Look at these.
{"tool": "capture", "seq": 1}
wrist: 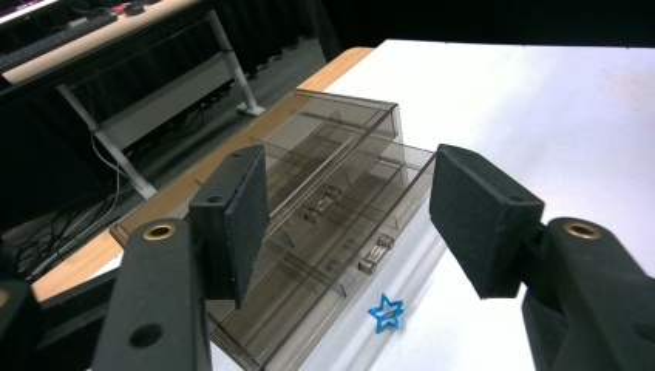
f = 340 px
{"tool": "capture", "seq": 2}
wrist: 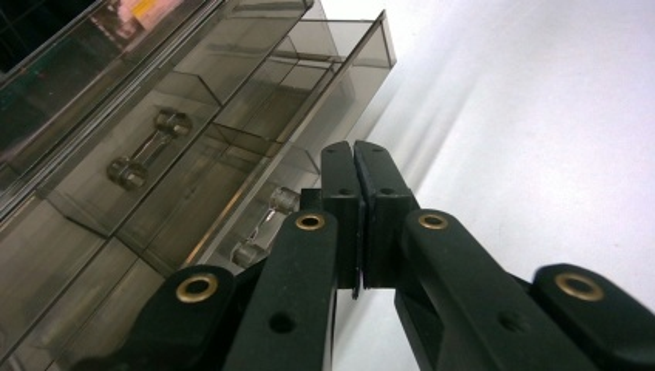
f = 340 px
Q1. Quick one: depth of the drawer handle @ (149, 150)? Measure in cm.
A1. 12.7 centimeters

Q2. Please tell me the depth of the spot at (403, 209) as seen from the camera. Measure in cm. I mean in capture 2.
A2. 8.3 centimeters

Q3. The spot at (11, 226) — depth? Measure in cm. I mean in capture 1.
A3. 168.4 centimeters

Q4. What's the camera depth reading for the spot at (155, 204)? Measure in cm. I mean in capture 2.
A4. 14.0 centimeters

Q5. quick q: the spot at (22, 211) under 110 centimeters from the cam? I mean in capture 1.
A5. no

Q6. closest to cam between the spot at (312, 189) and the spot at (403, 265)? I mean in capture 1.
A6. the spot at (312, 189)

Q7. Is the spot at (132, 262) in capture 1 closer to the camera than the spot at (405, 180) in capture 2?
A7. yes

